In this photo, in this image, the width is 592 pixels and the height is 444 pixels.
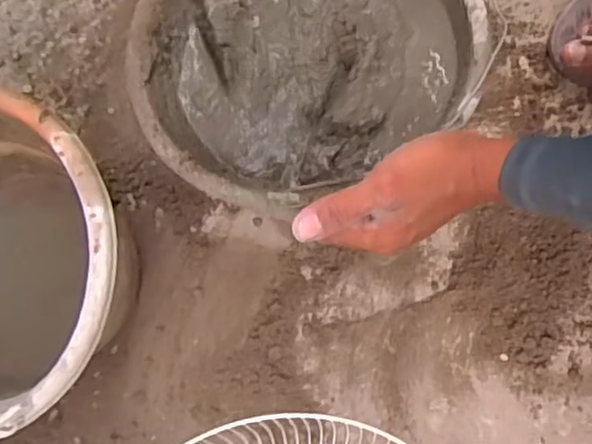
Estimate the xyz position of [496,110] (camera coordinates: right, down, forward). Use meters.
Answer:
(0.191, -0.106, 0.571)

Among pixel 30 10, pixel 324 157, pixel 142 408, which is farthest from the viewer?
pixel 30 10

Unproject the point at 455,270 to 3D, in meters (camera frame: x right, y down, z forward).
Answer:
(0.144, 0.043, 0.542)

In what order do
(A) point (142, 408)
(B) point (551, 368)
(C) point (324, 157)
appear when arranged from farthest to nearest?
(A) point (142, 408)
(B) point (551, 368)
(C) point (324, 157)

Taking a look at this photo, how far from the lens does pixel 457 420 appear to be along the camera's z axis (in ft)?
1.693

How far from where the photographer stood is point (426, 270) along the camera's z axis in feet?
1.825

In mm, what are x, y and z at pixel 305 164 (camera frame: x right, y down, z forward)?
(10, -43, 471)

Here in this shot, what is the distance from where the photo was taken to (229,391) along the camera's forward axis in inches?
21.90

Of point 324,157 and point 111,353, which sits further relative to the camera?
point 111,353

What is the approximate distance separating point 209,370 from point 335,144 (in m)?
0.231

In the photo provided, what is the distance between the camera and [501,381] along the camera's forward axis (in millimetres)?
517

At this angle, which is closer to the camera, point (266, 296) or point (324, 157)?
point (324, 157)

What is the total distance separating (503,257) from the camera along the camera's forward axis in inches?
20.27

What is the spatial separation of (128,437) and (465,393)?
28.8 cm

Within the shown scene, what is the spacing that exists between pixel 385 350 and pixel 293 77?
24.4cm

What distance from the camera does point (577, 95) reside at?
0.556 meters

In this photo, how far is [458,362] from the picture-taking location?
0.528 meters

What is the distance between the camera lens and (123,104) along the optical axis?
64.4 cm

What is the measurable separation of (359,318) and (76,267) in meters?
0.261

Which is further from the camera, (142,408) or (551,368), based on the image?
(142,408)

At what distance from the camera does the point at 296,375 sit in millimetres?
549

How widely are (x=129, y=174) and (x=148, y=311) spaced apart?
13.0 cm
